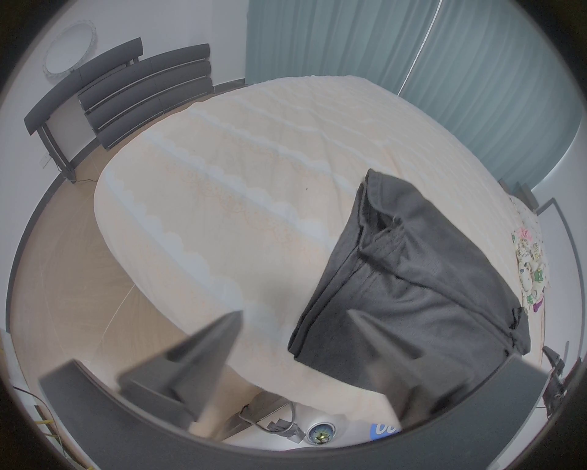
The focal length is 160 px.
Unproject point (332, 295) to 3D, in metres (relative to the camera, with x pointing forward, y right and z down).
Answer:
(0.111, 0.029, 0.044)

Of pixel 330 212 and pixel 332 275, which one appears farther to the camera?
pixel 330 212

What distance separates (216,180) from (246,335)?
5.36 inches

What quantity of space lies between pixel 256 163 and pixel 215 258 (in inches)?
4.28

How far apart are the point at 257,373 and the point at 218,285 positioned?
0.070 metres

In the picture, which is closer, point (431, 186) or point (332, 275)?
point (332, 275)

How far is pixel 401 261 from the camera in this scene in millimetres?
129

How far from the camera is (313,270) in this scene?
0.117m

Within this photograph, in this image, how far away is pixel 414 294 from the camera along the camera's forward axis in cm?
12.0

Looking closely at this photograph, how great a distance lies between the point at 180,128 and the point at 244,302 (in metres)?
0.240

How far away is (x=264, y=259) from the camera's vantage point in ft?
0.376

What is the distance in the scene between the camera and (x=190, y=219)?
11.8 centimetres

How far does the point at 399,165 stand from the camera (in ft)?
0.704

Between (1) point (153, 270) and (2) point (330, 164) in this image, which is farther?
(2) point (330, 164)

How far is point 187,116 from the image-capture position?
183 mm

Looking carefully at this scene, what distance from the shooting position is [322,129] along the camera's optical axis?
22.4cm

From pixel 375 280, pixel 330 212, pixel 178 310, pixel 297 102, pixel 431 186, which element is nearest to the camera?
pixel 178 310

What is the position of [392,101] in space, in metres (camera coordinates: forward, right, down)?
(0.523, 0.464, -0.624)

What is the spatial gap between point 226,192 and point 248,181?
24mm

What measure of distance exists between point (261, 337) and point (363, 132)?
1.105 feet

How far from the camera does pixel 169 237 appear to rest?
107mm

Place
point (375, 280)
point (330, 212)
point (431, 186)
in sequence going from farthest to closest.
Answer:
point (431, 186), point (330, 212), point (375, 280)

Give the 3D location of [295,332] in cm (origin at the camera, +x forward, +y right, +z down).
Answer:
(9.7, 0.2, 6.6)
